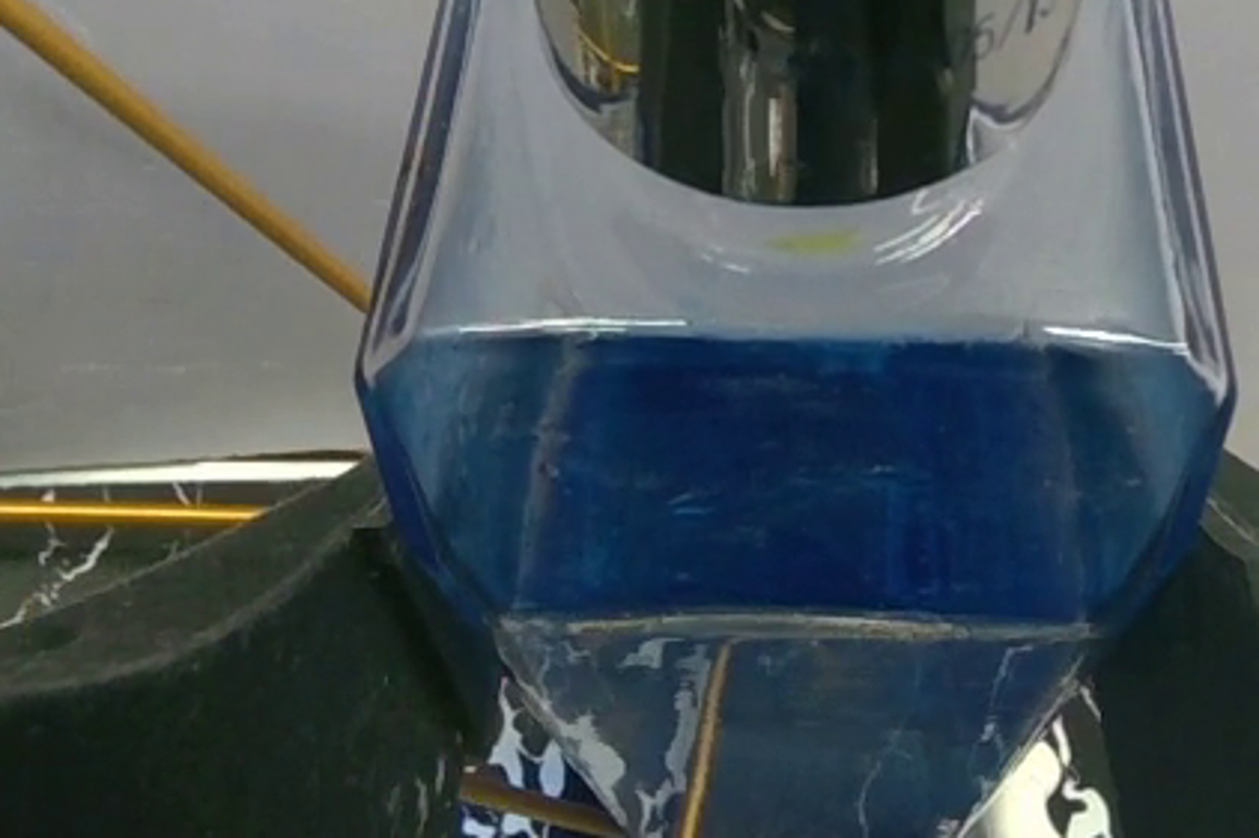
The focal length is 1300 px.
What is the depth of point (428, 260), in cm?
8.3
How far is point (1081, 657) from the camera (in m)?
0.090
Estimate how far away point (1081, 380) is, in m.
0.079
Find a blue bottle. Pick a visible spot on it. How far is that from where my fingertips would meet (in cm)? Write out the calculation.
Where the fingertips would meet: at (803, 397), depth ≈ 14.9 cm
Blue bottle: at (795, 353), depth ≈ 7.8 cm
Ahead = object depth − fingertip depth = 7.8 − 14.9 = -7.1 cm
Right of the fingertips ≈ 0.0 cm
Down from the fingertips ≈ -1.2 cm
Total distance = √(ahead² + right² + down²) = √((-7.1)² + 0.0² + (-1.2)²) = 7.2 cm
